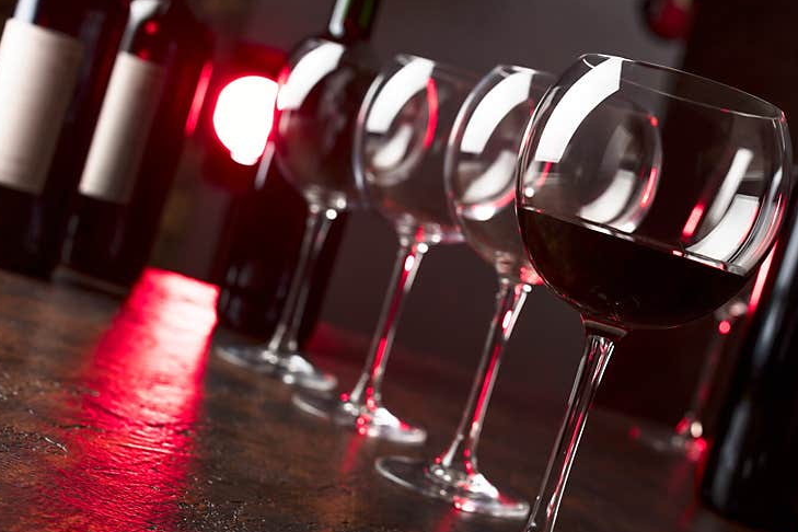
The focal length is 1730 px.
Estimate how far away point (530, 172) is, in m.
0.653
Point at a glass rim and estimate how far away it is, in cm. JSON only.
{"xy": [738, 92], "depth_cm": 63.7}
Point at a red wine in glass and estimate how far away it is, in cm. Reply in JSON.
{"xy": [624, 274], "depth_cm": 63.7}
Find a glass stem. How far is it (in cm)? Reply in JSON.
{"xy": [563, 458], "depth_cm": 65.7}
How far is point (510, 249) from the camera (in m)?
0.790
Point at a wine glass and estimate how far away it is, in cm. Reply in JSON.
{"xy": [628, 247], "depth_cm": 63.5}
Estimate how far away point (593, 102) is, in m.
0.640
